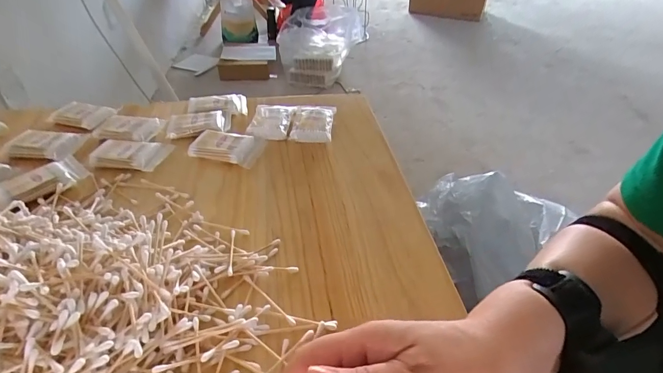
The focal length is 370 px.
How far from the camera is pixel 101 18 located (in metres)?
1.015

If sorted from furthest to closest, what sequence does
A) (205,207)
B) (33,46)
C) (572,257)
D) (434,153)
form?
(434,153)
(33,46)
(205,207)
(572,257)

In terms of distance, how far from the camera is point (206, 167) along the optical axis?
0.481 meters

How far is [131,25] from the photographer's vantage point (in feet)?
3.318

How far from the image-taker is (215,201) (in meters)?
0.426

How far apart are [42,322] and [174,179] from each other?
0.230m

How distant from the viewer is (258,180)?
46.2 cm

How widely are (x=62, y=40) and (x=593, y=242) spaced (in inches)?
49.38

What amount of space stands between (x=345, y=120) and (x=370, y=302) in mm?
308

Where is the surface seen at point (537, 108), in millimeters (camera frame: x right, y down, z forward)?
(877, -332, 1595)

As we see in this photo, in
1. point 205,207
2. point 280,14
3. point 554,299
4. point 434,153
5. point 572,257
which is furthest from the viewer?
point 280,14

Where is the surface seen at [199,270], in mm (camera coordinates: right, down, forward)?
(-120, 77, 341)

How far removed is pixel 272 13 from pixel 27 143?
1857 millimetres

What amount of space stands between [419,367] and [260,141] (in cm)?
39.7

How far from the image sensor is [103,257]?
29.0 cm

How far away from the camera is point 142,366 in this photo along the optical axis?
270mm

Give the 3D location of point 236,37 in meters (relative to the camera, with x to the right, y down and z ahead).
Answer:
(-0.496, -0.778, 1.951)

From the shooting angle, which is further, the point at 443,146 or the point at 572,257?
the point at 443,146

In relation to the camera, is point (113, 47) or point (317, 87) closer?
point (113, 47)

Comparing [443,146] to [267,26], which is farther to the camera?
[267,26]

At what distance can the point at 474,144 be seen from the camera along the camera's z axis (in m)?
1.418

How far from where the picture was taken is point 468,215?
791 millimetres

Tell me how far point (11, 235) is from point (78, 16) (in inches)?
36.24
